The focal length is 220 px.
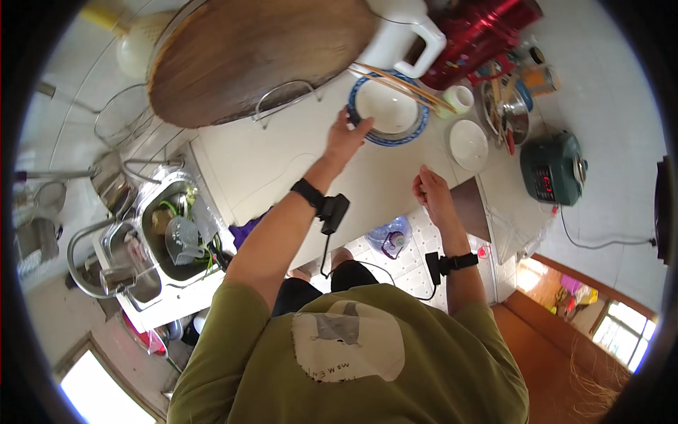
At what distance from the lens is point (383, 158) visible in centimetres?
54.1

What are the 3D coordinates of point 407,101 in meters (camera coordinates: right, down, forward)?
(0.149, -0.256, 0.438)

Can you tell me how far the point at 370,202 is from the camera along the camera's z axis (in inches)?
21.80

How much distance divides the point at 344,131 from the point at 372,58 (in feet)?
0.652

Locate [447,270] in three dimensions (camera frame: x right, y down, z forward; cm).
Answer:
(21.4, 11.9, 39.7)

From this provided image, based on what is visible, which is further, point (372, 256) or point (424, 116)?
point (372, 256)

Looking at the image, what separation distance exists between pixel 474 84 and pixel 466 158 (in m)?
0.209

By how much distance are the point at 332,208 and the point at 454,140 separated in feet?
1.254

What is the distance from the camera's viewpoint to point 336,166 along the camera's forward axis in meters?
0.374

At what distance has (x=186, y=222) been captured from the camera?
58.9 centimetres

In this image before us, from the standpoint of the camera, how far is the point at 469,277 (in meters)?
0.361

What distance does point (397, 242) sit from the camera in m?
0.955

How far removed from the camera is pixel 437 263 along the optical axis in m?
0.410

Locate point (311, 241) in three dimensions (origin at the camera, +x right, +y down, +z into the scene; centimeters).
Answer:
(-8.0, 7.4, 53.4)

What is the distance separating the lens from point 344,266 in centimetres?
75.5

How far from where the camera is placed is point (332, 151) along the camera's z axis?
1.209 feet

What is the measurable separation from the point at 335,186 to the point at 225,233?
0.339 meters

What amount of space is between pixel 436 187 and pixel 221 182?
532 millimetres

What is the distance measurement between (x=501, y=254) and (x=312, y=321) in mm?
709
